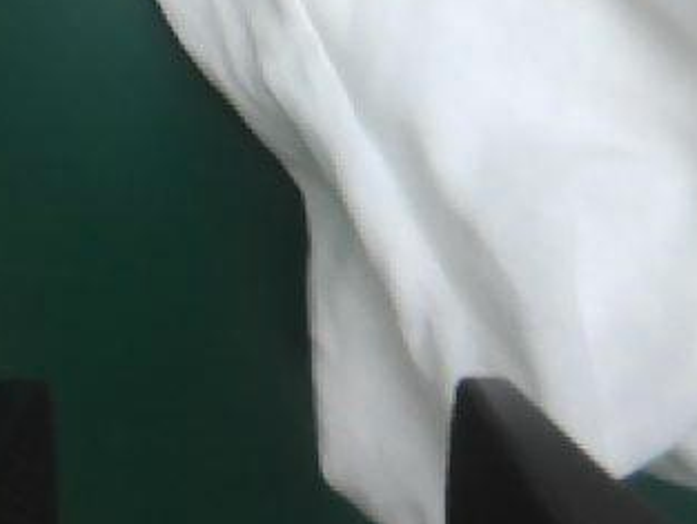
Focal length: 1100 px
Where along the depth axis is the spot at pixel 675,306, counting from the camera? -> 22.5 centimetres
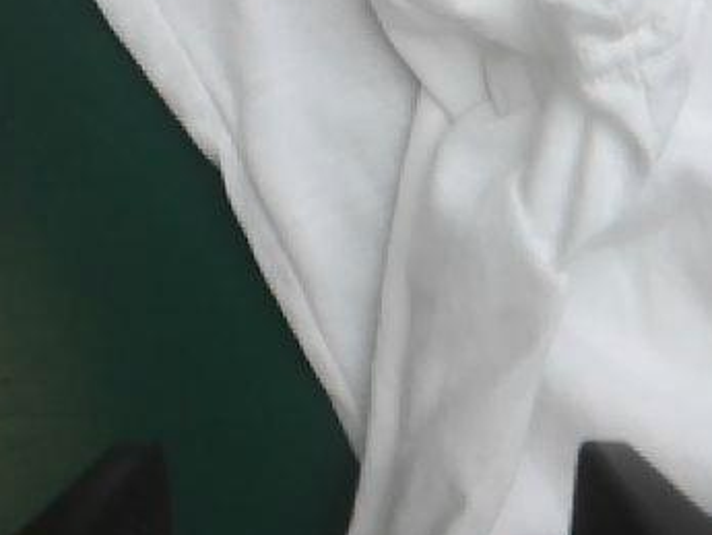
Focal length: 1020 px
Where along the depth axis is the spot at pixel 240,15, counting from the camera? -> 23.8 centimetres
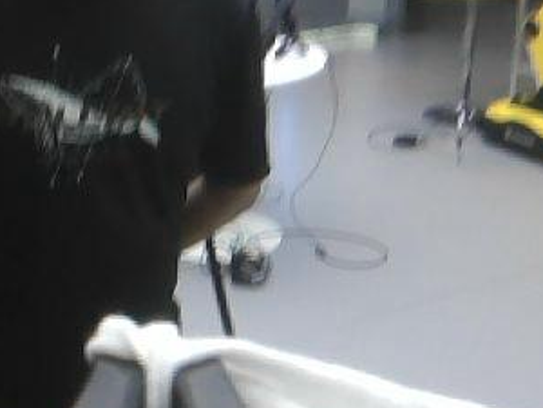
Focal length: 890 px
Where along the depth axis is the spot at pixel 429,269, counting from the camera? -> 281.3 centimetres
